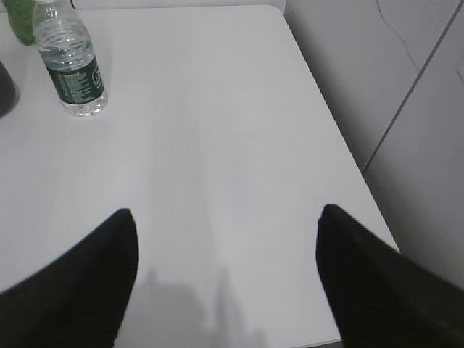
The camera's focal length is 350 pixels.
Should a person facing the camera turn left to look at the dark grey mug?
no
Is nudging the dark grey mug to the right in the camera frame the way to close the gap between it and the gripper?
yes
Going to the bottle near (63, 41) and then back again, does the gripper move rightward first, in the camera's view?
no
